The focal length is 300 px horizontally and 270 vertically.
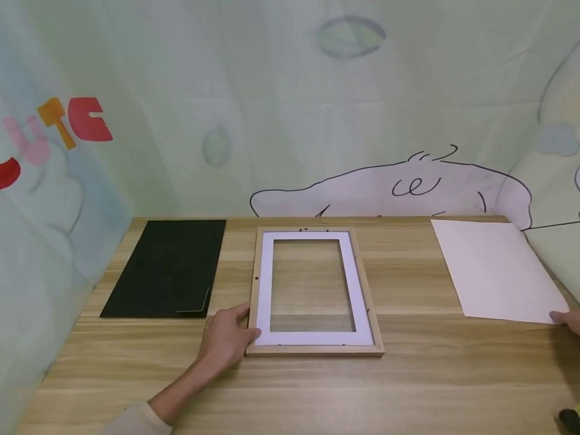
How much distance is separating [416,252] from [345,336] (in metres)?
0.296

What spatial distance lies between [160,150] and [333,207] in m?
0.433

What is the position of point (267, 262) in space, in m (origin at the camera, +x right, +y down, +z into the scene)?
(-0.050, 0.111, 0.648)

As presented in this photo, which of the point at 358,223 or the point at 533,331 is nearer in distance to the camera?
the point at 533,331

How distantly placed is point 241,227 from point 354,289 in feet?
1.052

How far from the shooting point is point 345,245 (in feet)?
2.263

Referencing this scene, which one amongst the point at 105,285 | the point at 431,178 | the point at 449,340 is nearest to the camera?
the point at 449,340

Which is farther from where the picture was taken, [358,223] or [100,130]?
[358,223]

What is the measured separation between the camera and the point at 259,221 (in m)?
0.755

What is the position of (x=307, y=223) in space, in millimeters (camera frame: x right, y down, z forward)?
(44, 18, 745)

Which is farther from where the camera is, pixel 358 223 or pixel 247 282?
pixel 358 223

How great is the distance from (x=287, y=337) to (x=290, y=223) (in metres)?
0.314

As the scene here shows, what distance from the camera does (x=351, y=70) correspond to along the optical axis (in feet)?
1.741

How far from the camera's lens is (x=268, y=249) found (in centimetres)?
67.9

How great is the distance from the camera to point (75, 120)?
0.550 meters

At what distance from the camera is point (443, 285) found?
639 mm

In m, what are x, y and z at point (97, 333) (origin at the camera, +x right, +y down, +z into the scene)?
(-0.356, 0.238, 0.535)

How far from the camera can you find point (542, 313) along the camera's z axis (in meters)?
0.592

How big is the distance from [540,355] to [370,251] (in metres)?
0.349

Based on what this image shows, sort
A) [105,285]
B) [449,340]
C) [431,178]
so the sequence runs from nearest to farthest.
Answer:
[449,340]
[105,285]
[431,178]

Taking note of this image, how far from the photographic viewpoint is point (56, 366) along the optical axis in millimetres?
492

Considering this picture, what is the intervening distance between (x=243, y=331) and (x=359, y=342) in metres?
0.206

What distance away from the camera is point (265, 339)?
1.714 feet
